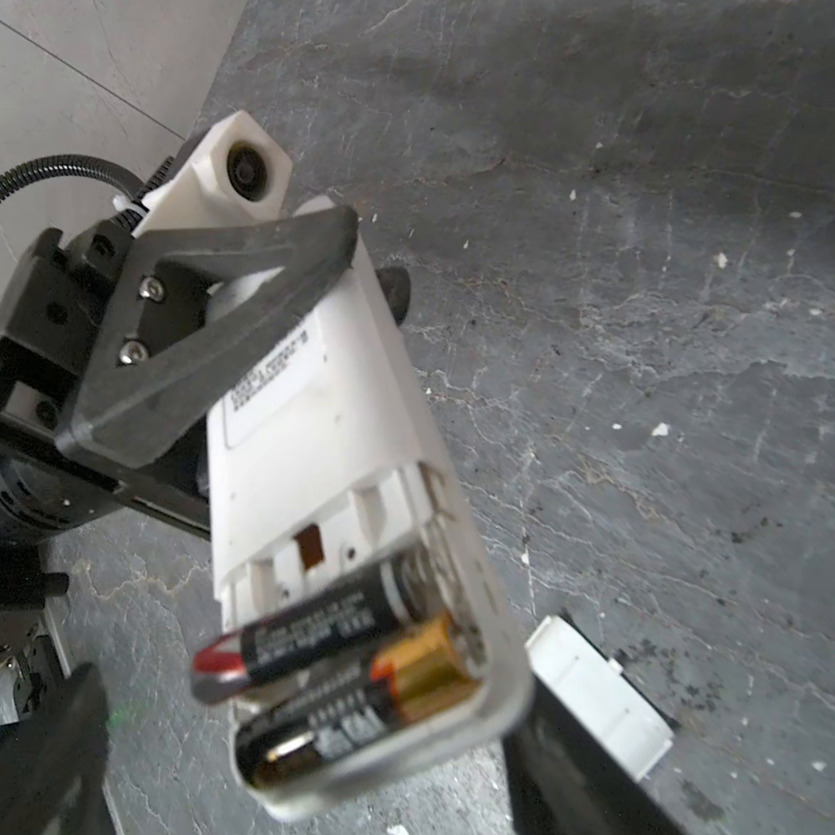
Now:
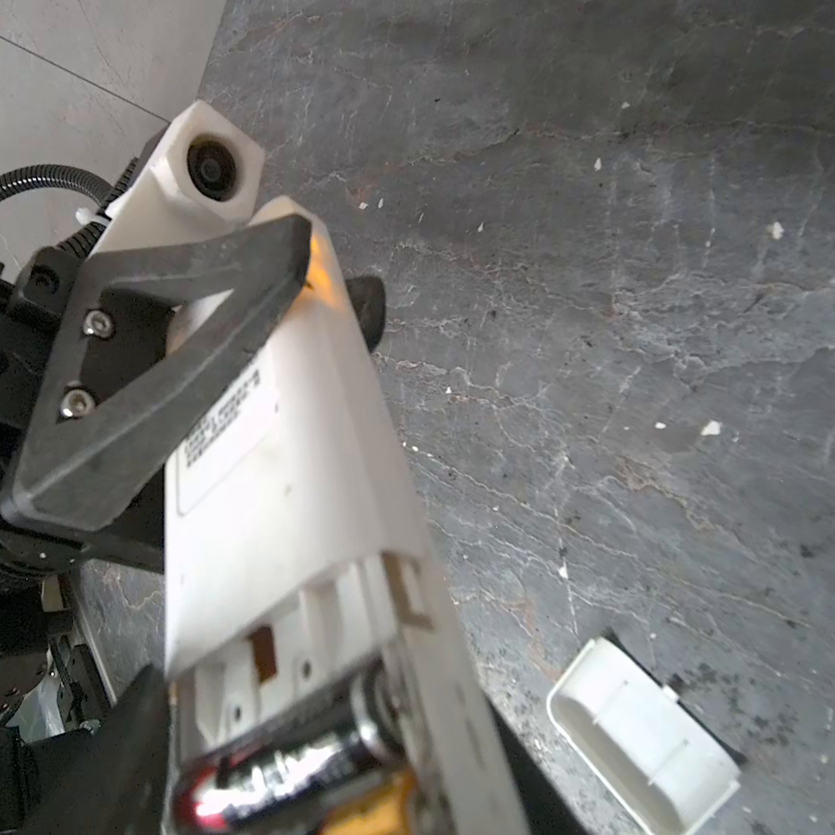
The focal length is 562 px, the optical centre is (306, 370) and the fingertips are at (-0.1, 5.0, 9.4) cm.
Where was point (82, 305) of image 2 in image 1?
[137, 272]
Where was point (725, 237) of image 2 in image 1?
[678, 264]
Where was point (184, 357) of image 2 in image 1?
[240, 317]
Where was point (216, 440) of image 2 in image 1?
[263, 388]
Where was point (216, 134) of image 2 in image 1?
[252, 141]
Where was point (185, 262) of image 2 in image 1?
[238, 241]
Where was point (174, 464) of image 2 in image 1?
[219, 410]
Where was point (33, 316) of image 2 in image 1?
[91, 278]
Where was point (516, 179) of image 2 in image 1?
[500, 203]
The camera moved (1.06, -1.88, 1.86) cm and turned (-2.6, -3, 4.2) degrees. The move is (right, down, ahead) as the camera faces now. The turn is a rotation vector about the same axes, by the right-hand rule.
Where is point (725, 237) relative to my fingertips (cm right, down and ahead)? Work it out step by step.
Match in image 1: (678, 264)
Lens distortion: small
Corrected for the turn = (678, 264) rotated by (2.6, 3, -4.2) degrees = (716, 203)
Parallax in y = 203 - 237 = -34 px
Pixels from centre = 203 - 370 = -167 px
Depth = (focal length * move down - pixels from centre * move ahead) / parallax = (562 * (-1.88) - (-167) * 1.86) / (-34) = (-1056.56 - (-310.62)) / (-34) = -745.94 / (-34) = 21.9 cm
Right of the camera ≈ 16.4 cm
Down from the camera ≈ -4.9 cm
Offset = (right, down, depth) - fingertips = (16.4, -4.9, 21.9) - (-0.1, 5.0, 9.4) = (16.5, -9.9, 12.5) cm
Between the fingers? no
